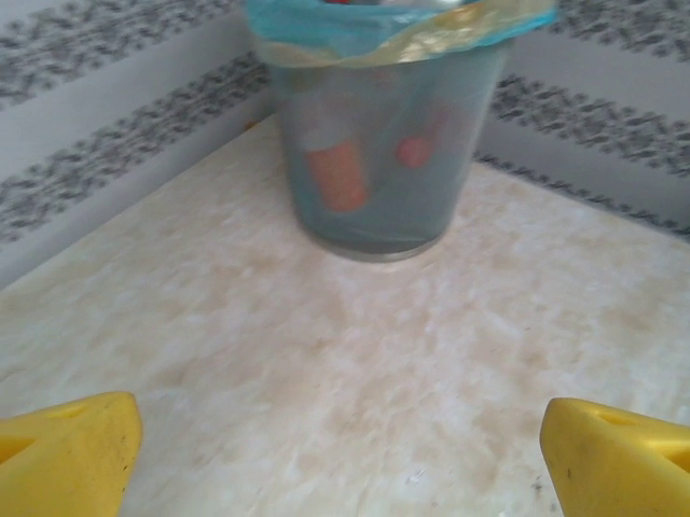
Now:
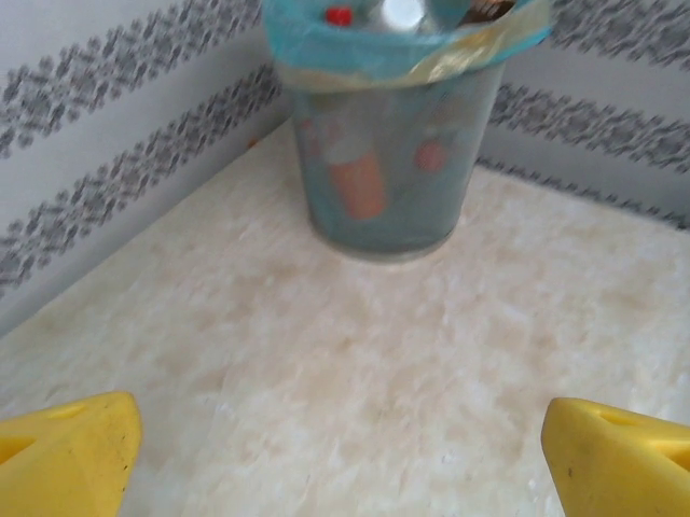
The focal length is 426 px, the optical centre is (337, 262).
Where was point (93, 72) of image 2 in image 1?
[69, 39]
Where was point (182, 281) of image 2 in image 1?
[156, 267]
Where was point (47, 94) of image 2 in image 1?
[14, 59]
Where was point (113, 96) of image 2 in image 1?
[93, 66]
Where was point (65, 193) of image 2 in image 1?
[37, 167]
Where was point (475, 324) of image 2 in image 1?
[461, 335]
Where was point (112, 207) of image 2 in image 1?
[90, 184]
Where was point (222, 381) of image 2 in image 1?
[183, 377]
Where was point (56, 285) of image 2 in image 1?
[26, 263]
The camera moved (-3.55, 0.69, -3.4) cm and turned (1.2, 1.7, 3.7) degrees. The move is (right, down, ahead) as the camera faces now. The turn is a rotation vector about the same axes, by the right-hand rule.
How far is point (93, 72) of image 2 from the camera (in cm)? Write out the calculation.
Same point in image 1: (69, 39)
Lens distortion: small
Without the rotation = (69, 39) rotated by (-1.2, -1.7, -3.7) degrees = (40, 64)
Parallax in x = 40 - 93 = -53 px
Pixels from centre = 40 - 337 = -297 px
Depth = (focal length × move right - pixels from centre × move ahead) / parallax = (426 × (-3.55) - (-297) × (-3.4)) / (-53) = (-1512.3 - 1009.8) / (-53) = -2522.1 / (-53) = 47.6 cm
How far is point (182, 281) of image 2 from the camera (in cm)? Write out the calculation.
Same point in image 1: (156, 267)
Lens distortion: small
Without the rotation = (156, 267) rotated by (-1.2, -1.7, -3.7) degrees = (142, 288)
Parallax in x = 142 - 182 = -40 px
Pixels from centre = 142 - 337 = -195 px
Depth = (focal length × move right - pixels from centre × move ahead) / parallax = (426 × (-3.55) - (-195) × (-3.4)) / (-40) = (-1512.3 - 663) / (-40) = -2175.3 / (-40) = 54.4 cm
